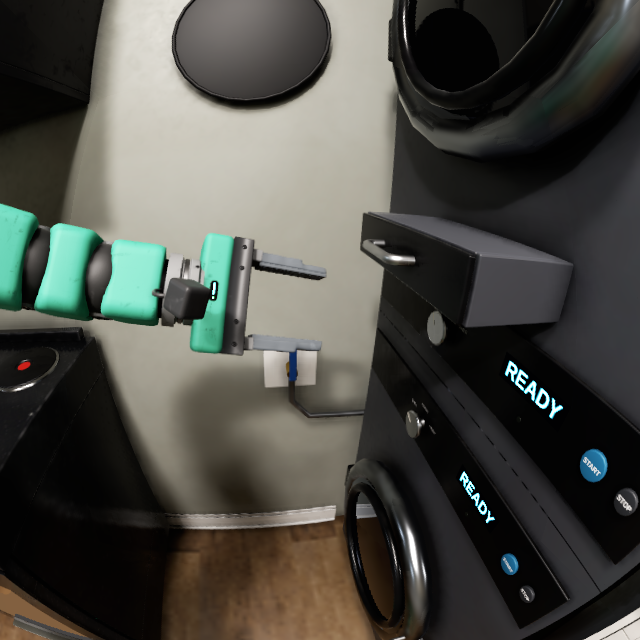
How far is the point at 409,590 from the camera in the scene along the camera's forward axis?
431mm

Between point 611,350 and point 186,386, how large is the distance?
2.933ft

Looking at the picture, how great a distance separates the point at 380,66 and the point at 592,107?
23.80 inches

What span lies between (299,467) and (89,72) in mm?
1289

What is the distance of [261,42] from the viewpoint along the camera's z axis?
50.5cm

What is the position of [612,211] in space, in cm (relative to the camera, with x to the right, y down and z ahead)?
(24.7, -9.2, 18.7)

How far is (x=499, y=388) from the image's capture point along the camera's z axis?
347mm

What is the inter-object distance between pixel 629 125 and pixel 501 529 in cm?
45.5

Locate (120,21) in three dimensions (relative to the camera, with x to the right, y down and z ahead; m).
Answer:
(-0.452, -0.676, 0.416)

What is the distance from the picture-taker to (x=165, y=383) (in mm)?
815

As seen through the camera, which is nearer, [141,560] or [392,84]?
[392,84]

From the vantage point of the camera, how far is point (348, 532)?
824 millimetres

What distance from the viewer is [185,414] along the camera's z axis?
0.869 metres

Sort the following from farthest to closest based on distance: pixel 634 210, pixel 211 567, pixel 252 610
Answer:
pixel 211 567 > pixel 252 610 > pixel 634 210

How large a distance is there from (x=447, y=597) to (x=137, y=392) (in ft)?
2.937

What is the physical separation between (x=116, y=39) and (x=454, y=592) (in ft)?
4.233

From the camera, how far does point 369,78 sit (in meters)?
0.593

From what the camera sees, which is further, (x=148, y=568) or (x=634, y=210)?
(x=148, y=568)

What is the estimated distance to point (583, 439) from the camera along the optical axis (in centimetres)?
21.7

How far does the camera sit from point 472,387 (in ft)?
1.320

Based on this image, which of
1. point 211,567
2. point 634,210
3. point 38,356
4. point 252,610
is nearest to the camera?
point 634,210

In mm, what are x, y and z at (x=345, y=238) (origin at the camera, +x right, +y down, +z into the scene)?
(60, -191, 747)

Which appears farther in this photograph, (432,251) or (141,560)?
(141,560)
